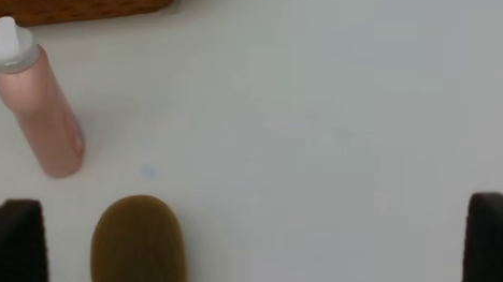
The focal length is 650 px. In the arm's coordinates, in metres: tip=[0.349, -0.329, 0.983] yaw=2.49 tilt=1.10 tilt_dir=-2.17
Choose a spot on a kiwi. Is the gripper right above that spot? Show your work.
Kiwi: pixel (138, 255)
Spot straight below the gripper: below the image
Error right in the image: about -0.082 m
Error up in the image: about 0.101 m
Image right, in the arm's axes = (cos(yaw), sin(yaw)) = (cos(2.49), sin(2.49)) = (-0.795, 0.606)
Image up, in the arm's axes = (-sin(yaw), cos(yaw)) = (-0.606, -0.795)
Move = error right * image right + error up * image up = -0.082 * (-0.795, 0.606) + 0.101 * (-0.606, -0.795) = (0.004, -0.130) m
New position = tip + move = (0.349, -0.329) + (0.004, -0.130) = (0.353, -0.459) m
Distance to move = sqrt(0.004^2 + (-0.130)^2) = 0.130 m
Lined up (within 0.02 m)? 0.130 >= 0.02, so no
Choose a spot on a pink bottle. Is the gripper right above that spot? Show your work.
Pink bottle: pixel (38, 109)
Spot straight below the gripper: below the image
Error right in the image: about -0.140 m
Error up in the image: about 0.177 m
Image right, in the arm's axes = (cos(yaw), sin(yaw)) = (cos(2.49), sin(2.49)) = (-0.795, 0.606)
Image up, in the arm's axes = (-sin(yaw), cos(yaw)) = (-0.606, -0.795)
Move = error right * image right + error up * image up = -0.140 * (-0.795, 0.606) + 0.177 * (-0.606, -0.795) = (0.004, -0.226) m
New position = tip + move = (0.349, -0.329) + (0.004, -0.226) = (0.353, -0.555) m
Distance to move = sqrt(0.004^2 + (-0.226)^2) = 0.226 m
Lined up (within 0.02 m)? 0.226 >= 0.02, so no
